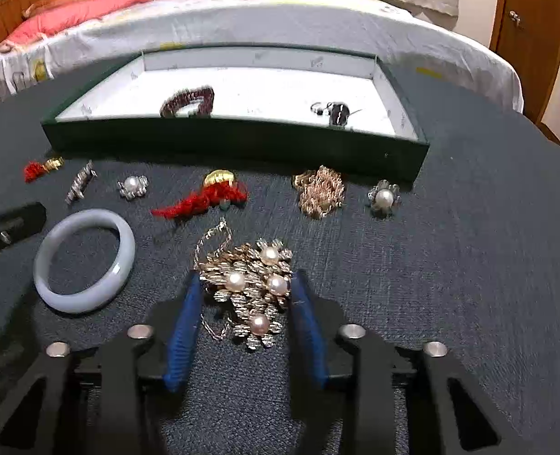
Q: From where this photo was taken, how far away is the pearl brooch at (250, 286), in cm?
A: 12.7
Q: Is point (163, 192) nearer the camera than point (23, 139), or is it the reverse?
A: point (163, 192)
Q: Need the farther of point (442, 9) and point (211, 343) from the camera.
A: point (442, 9)
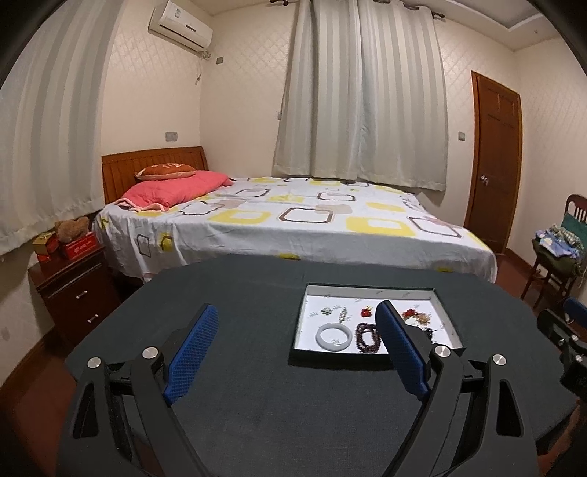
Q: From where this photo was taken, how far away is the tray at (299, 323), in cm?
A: 41.4
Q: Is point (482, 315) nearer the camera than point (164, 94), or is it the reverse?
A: point (482, 315)
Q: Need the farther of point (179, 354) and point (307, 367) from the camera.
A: point (307, 367)
